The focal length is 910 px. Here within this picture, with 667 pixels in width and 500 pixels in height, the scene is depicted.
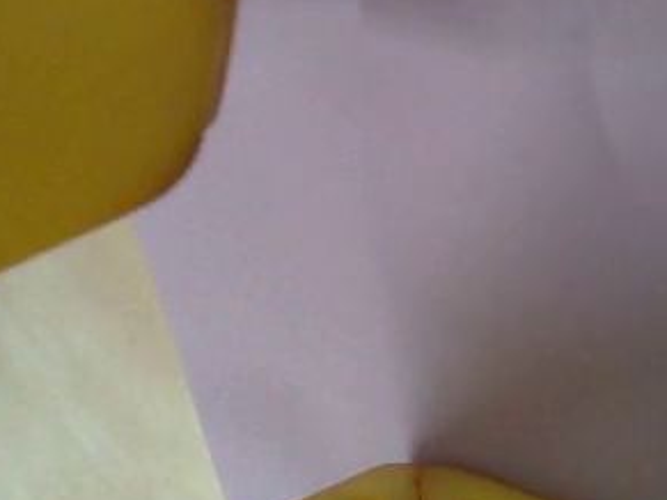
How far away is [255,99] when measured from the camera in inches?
3.97

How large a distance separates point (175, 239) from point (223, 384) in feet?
0.06

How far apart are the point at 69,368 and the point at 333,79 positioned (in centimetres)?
6.5

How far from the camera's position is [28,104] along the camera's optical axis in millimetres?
49

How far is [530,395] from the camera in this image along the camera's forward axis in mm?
87

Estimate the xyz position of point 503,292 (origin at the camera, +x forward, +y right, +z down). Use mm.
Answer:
(86, 16, 4)

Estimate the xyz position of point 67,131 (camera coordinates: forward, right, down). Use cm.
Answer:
(5.1, -1.5, -0.7)

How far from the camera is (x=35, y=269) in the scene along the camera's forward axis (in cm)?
13.4

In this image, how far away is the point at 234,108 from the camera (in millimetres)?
103

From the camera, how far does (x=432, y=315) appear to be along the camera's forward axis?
0.09m

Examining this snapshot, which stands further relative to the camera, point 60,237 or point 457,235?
point 457,235

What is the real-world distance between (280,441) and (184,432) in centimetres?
1.7

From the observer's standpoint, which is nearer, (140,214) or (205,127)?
(205,127)

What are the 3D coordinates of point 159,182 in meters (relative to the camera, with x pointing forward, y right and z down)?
(0.059, -0.011, -0.004)

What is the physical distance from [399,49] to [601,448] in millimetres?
42

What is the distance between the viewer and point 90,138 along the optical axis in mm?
53

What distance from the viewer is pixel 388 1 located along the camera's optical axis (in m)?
0.09

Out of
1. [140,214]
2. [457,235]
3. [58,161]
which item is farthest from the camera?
[140,214]

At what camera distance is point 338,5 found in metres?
0.09

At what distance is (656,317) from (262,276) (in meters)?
0.05

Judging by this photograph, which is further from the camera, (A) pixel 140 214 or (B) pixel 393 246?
(A) pixel 140 214

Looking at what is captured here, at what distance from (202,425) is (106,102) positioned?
73mm

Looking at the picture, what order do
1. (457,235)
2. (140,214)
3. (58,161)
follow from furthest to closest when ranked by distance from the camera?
(140,214), (457,235), (58,161)
